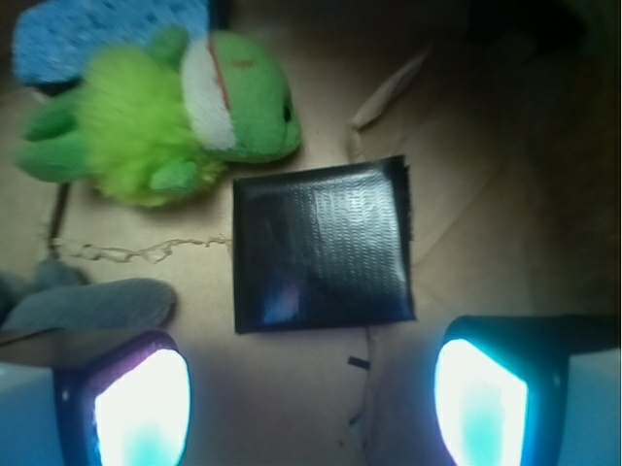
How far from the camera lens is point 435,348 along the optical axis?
3.93 inches

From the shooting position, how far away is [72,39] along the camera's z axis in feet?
0.293

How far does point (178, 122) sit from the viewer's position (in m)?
0.082

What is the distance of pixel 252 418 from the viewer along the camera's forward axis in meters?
0.099

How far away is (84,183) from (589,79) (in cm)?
15.8

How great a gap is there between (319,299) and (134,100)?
7.0 centimetres

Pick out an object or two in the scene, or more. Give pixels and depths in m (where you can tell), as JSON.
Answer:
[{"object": "grey plush", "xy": [86, 306]}, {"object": "black box", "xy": [321, 243], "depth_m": 0.080}, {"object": "green frog plush", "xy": [165, 116], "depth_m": 0.081}]

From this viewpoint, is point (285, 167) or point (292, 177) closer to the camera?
point (292, 177)

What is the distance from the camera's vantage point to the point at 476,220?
10.2cm

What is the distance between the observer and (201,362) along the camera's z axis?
4.00 inches

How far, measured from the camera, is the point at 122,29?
3.54 inches

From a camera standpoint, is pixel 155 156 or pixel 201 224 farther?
pixel 201 224

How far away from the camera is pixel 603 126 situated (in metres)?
0.080

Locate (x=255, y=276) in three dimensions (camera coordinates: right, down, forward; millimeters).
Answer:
(-10, 10, 82)

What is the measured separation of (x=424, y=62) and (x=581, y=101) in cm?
4.9

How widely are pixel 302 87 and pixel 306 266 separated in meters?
0.064

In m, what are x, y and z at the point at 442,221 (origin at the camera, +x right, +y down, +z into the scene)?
(0.048, -0.005, 0.103)

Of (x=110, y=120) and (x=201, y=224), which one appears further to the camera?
(x=201, y=224)
